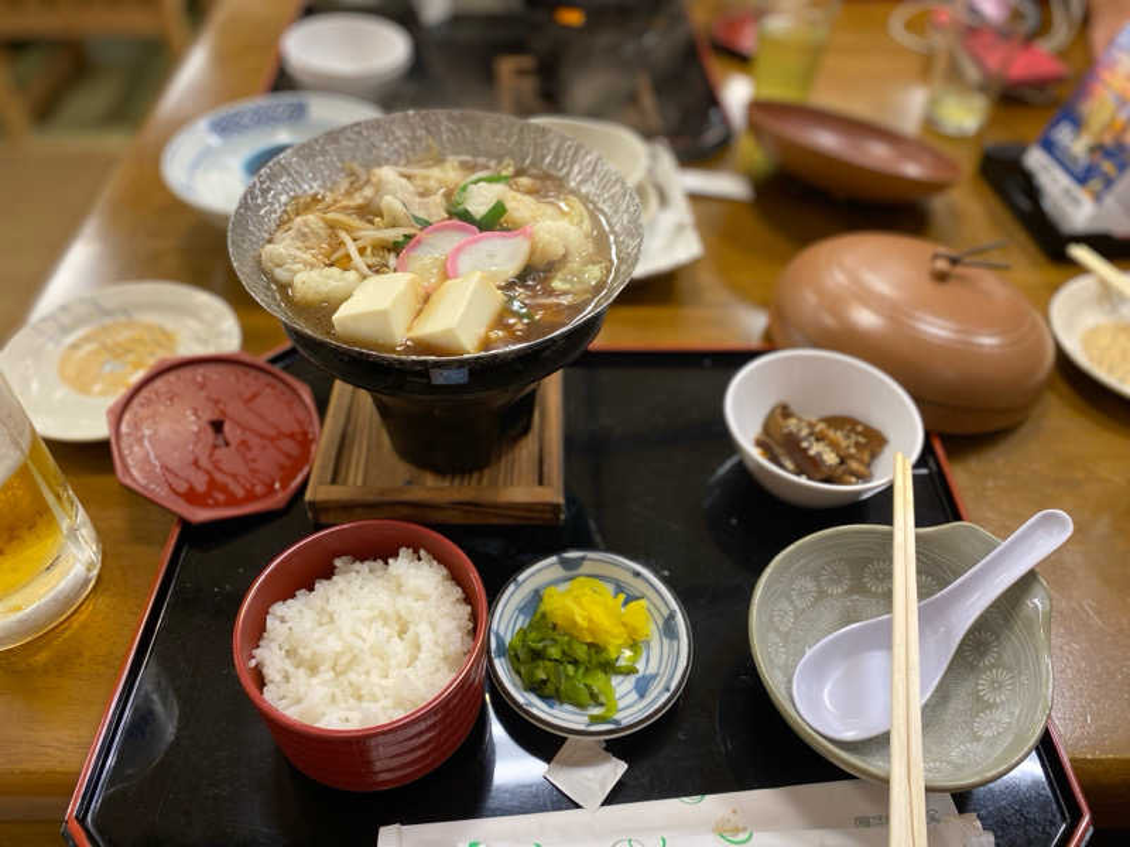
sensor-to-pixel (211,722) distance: 0.498 metres.
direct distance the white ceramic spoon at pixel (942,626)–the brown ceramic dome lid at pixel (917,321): 0.187 metres.
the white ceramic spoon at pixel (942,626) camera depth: 0.512 metres.
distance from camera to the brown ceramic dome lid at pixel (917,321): 0.621 metres.
